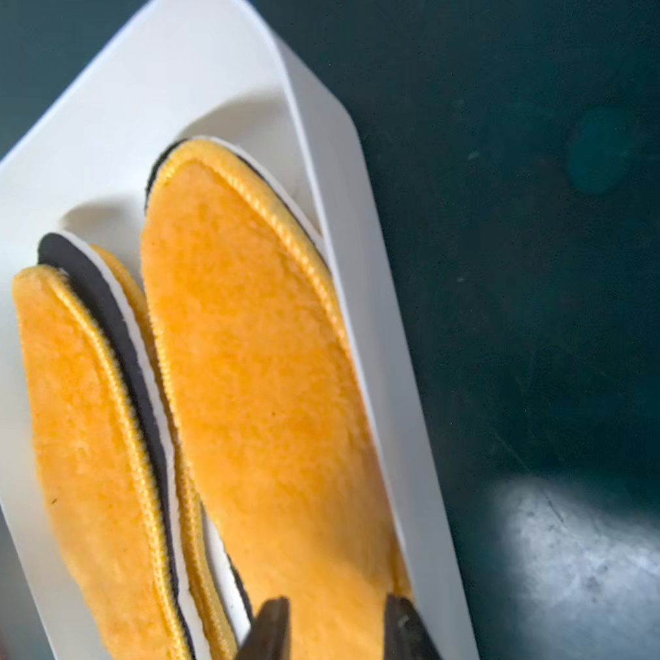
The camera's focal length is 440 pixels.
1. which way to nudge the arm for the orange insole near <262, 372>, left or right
left
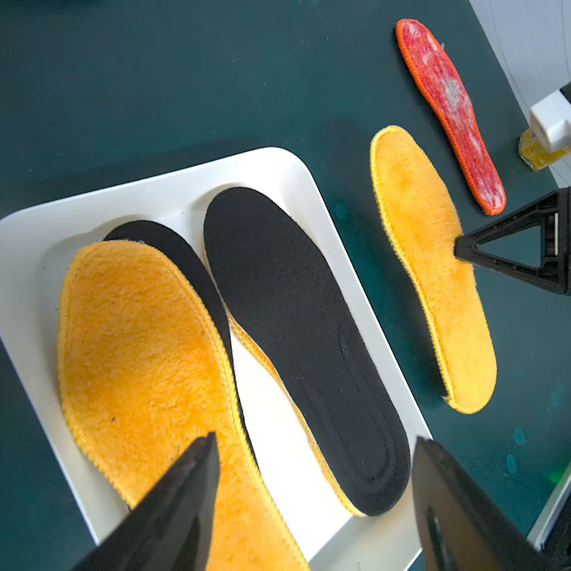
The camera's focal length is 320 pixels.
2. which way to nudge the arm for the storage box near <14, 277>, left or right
left
